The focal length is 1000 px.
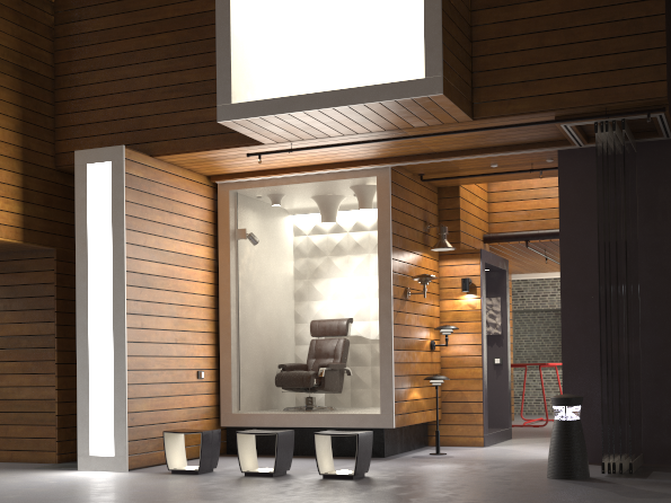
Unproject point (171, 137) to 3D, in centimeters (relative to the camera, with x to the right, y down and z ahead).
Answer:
(-161, -112, 995)

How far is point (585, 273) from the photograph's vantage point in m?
9.66

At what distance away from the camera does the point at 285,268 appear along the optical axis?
485 inches

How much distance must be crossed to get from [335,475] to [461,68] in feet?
11.7

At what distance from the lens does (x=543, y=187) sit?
42.4ft

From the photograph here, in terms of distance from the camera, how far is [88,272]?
959 cm

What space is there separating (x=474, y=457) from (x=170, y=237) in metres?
3.85

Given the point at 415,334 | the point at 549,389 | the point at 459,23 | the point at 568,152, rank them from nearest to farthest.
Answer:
1. the point at 459,23
2. the point at 568,152
3. the point at 415,334
4. the point at 549,389

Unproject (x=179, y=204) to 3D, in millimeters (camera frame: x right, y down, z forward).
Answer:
(-1616, -480, 10443)

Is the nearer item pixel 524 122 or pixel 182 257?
pixel 524 122

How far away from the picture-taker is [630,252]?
342 inches

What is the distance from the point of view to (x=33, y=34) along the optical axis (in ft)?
33.8

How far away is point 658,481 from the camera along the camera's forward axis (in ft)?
25.9

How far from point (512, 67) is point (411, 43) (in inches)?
59.0

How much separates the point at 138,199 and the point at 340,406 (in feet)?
12.8

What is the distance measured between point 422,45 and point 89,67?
11.1 ft

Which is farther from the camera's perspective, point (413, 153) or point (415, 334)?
point (415, 334)

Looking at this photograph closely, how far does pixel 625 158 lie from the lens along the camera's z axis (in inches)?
335

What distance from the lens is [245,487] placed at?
7.82m

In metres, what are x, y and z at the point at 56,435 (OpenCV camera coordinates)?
(-2.87, 1.90, 10.13)

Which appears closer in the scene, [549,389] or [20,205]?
[20,205]

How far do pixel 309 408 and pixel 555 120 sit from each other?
441 centimetres

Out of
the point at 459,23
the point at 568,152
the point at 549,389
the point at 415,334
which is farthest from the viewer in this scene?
the point at 549,389
